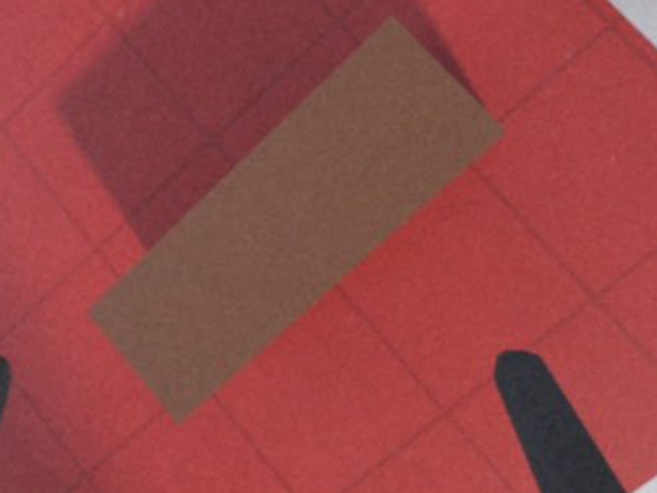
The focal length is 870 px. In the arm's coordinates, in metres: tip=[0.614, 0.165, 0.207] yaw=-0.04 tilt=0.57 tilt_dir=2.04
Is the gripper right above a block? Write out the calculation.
Block: pixel (293, 218)
Spot straight below the gripper: (368, 252)
Offset right in the picture ≈ -0.011 m
Offset up in the picture ≈ 0.015 m
Picture right, in the arm's axes = (cos(yaw), sin(yaw)) = (cos(-0.04), sin(-0.04)) = (0.999, -0.040)
Picture up, in the arm's axes = (-sin(yaw), cos(yaw)) = (0.040, 0.999)
Move = offset right × picture right + offset up × picture up = -0.011 × (0.999, -0.040) + 0.015 × (0.040, 0.999) = (-0.010, 0.015) m
New position = tip + move = (0.614, 0.165) + (-0.010, 0.015) = (0.604, 0.180) m
Length of the move = √((-0.010)² + 0.015²) = 0.018 m
Lined up (within 0.02 m)? 0.018 < 0.02, so yes
